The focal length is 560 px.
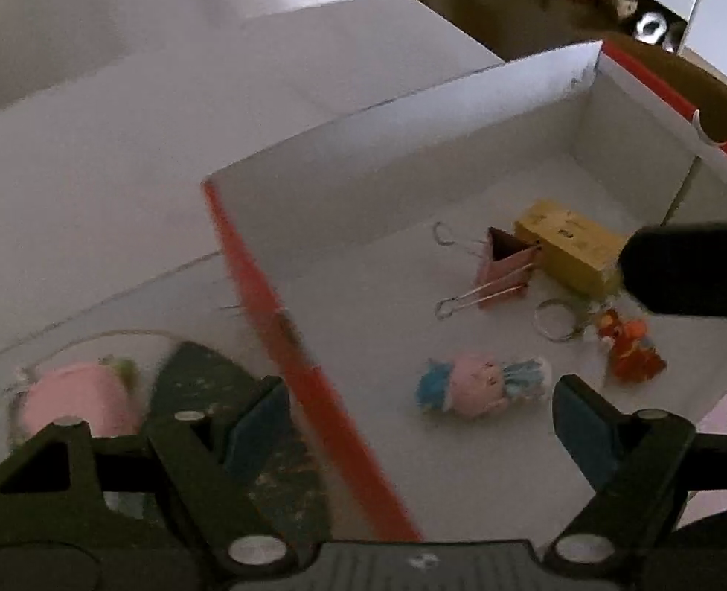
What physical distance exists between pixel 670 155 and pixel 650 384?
147 mm

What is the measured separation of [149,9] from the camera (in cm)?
103.5

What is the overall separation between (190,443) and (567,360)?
259 millimetres

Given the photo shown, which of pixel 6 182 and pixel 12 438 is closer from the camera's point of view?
pixel 12 438

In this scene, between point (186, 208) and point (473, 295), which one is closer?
point (473, 295)

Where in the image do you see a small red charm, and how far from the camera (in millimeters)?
(633, 345), 293 millimeters

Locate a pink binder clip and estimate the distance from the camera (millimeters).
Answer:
[503, 267], 305 millimeters

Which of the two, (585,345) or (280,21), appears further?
(280,21)

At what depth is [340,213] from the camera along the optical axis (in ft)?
1.072

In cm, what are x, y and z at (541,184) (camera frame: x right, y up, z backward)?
(12.8, 7.9, -38.7)

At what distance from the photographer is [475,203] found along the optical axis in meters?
0.378

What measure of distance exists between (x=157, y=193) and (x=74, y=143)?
0.398ft

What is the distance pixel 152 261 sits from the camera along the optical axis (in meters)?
0.366

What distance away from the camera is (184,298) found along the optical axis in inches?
13.76

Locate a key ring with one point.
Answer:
[556,317]

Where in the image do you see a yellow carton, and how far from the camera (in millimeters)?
(570, 245), 308 millimeters

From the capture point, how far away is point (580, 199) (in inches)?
15.00

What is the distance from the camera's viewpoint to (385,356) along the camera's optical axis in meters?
0.323

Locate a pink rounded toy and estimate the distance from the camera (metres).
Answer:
[79, 405], 0.267 metres

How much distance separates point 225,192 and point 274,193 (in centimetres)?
2.9

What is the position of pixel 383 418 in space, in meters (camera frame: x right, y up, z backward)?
(0.010, -0.067, -0.302)

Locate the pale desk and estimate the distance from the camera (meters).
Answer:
[56,174], 0.418 meters

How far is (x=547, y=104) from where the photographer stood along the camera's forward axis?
13.75 inches
